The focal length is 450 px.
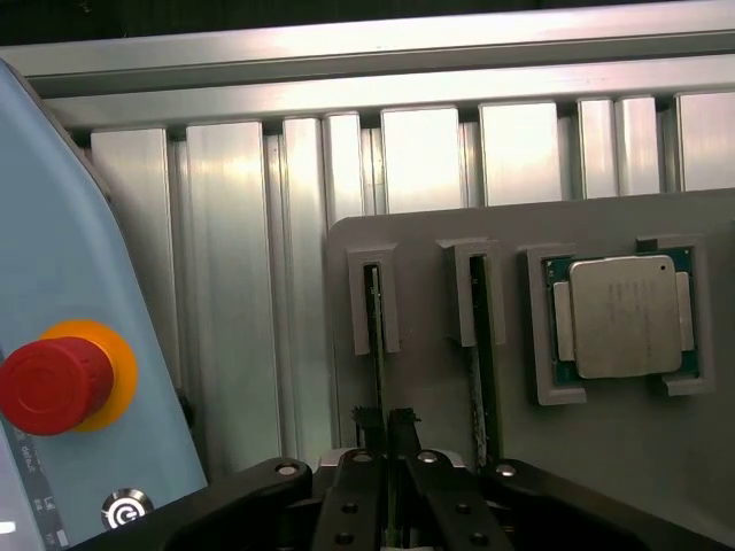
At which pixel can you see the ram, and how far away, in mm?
(376,334), 157 mm

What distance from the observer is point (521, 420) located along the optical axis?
175 millimetres

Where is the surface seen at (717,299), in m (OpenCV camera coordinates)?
(0.136, 0.007, 0.174)

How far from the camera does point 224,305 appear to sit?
0.183 m

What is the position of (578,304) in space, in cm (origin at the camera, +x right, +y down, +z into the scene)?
(7.6, 0.9, 16.2)

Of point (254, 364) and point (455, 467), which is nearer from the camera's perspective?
point (455, 467)

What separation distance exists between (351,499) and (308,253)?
0.371ft

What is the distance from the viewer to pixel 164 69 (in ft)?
0.603

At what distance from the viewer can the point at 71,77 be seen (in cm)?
18.4

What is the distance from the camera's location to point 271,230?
7.29 inches

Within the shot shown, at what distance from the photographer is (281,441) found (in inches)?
7.22

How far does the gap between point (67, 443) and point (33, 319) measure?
44 mm

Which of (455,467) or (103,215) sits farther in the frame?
(103,215)

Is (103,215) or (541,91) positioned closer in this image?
(103,215)

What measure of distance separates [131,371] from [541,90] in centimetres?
18.7

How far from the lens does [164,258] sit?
0.183 meters

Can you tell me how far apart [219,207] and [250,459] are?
10.3cm

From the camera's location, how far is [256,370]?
183mm
